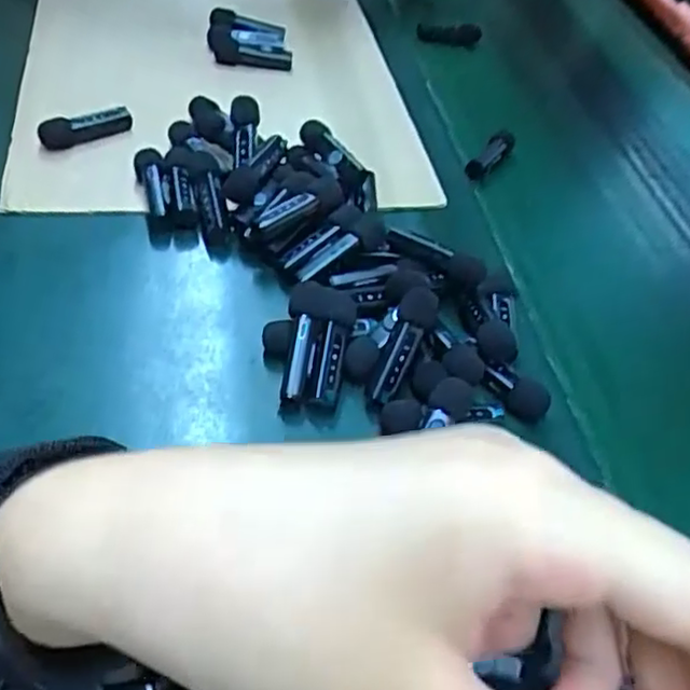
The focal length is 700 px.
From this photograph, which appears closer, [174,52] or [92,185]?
[92,185]

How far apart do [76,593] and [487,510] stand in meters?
0.070

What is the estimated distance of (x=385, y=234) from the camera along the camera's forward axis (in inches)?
17.06

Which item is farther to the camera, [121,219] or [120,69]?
[120,69]

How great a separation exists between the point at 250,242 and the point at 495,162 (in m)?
0.228

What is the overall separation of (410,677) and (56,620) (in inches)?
2.46

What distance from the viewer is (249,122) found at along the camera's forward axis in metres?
0.485

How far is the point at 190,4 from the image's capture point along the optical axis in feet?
2.003

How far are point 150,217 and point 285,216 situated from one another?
0.089 meters

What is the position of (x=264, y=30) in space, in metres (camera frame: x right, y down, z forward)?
(-0.070, -0.274, 0.613)

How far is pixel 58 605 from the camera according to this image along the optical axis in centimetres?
12.0

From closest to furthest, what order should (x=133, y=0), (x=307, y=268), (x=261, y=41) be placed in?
(x=307, y=268) → (x=261, y=41) → (x=133, y=0)

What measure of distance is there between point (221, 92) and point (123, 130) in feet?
0.474

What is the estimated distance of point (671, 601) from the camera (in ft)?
0.374

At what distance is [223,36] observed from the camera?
598 millimetres

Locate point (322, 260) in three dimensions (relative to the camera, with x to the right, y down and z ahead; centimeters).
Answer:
(-1.3, -5.2, 42.8)

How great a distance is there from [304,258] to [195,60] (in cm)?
30.2

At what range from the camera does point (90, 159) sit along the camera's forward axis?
48.8 centimetres

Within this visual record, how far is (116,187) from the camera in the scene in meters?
0.463

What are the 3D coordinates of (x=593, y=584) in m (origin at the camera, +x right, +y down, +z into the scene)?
(0.040, 0.039, 0.113)

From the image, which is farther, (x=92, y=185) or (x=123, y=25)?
(x=123, y=25)

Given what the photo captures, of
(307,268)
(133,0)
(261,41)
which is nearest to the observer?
(307,268)

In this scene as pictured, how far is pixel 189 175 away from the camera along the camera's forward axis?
0.465 m
